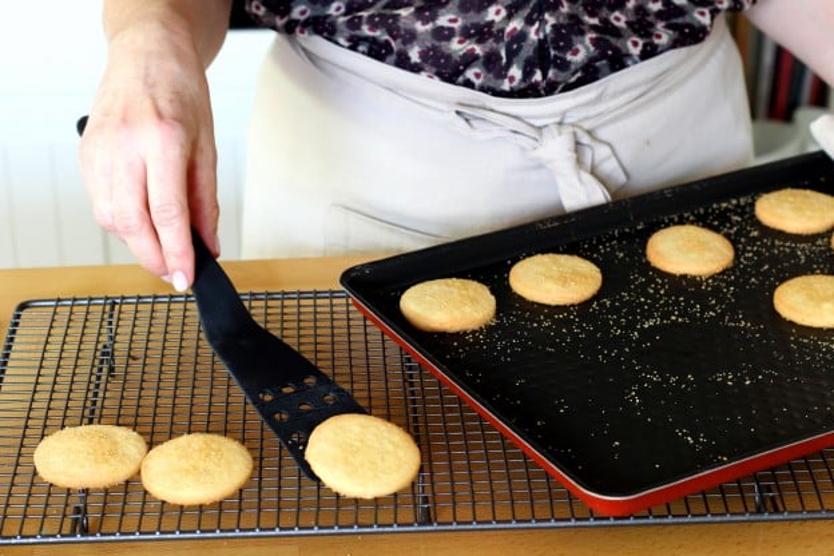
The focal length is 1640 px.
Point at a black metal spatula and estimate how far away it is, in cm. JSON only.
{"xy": [265, 364], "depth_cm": 98.5}
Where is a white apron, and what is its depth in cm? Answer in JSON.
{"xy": [469, 146], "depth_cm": 122.1}
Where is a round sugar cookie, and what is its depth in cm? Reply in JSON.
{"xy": [362, 456], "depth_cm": 93.2}
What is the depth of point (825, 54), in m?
1.27
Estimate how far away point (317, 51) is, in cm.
123.7
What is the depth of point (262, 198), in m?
1.30
